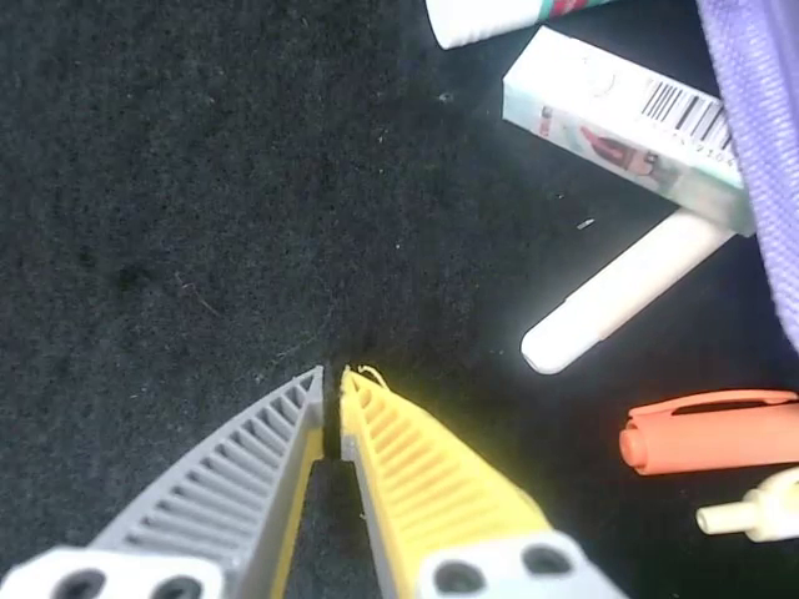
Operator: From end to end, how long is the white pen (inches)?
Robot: Approximately 2.2 inches
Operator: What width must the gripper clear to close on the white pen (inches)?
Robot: Approximately 0.5 inches
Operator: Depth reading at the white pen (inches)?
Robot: Approximately 5.6 inches
